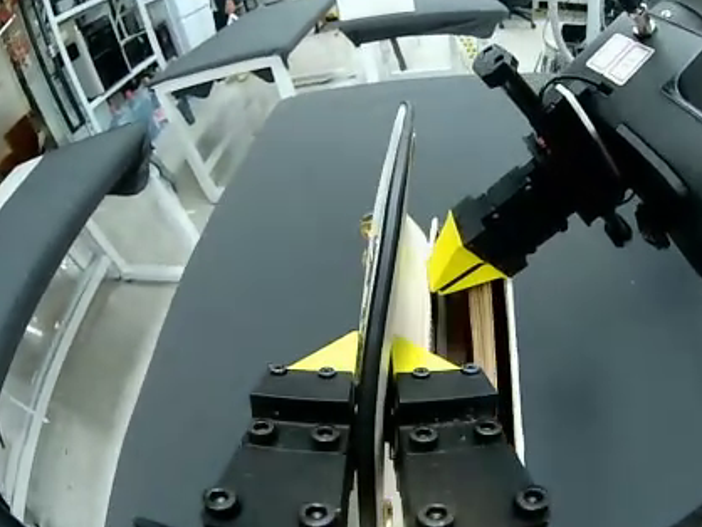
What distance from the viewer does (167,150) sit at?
2.68m

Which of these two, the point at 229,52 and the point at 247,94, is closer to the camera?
the point at 229,52

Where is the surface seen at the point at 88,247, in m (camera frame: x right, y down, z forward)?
(-1.400, -0.024, 1.517)

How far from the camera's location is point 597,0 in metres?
1.23

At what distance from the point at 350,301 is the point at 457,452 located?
313 mm

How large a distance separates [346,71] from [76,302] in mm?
2901

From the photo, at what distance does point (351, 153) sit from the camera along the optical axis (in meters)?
0.56

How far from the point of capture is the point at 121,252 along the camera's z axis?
5.963 feet

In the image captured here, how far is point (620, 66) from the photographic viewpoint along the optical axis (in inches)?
3.99

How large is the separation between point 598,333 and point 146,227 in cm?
224.5

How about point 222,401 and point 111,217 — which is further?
point 111,217

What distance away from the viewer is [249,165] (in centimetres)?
60.3

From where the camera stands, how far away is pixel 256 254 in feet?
1.48

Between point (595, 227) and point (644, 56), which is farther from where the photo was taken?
point (595, 227)

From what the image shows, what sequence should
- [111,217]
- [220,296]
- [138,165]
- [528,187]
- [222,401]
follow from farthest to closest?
[111,217] > [138,165] > [220,296] > [222,401] > [528,187]

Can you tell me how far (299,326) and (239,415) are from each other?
0.377 ft

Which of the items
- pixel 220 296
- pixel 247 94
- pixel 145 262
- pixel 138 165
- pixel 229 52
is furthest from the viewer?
pixel 247 94

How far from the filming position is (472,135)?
1.741 ft

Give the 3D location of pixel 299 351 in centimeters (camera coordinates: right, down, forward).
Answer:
(-5.2, 9.0, 35.1)

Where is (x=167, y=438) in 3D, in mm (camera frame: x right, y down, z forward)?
(-192, 190, 304)

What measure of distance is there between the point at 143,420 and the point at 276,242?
0.28 meters

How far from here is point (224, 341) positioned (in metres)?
0.37

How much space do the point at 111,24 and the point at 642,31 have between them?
443.3 cm
